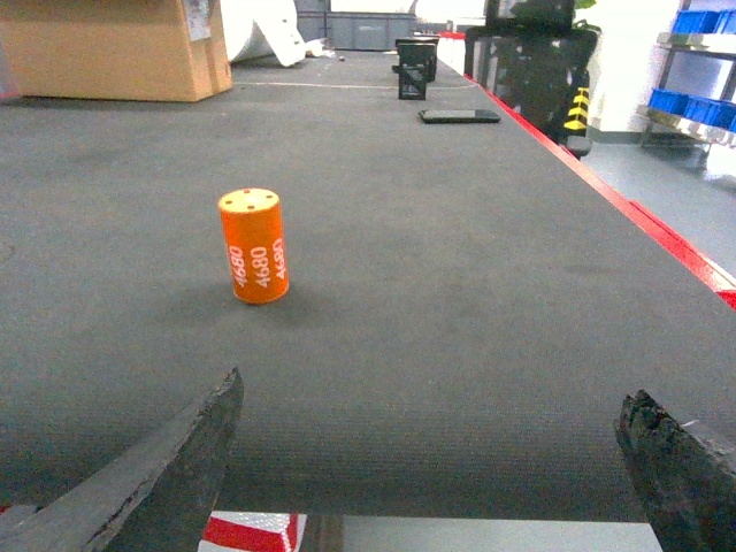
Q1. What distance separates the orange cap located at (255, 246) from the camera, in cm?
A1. 34.2 centimetres

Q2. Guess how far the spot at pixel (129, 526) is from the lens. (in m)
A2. 0.063 metres

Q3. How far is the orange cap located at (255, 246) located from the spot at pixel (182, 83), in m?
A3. 0.972 metres

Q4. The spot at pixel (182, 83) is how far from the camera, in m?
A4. 1.109 metres

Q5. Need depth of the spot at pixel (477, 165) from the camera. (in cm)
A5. 73.1 centimetres

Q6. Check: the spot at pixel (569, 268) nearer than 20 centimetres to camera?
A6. No

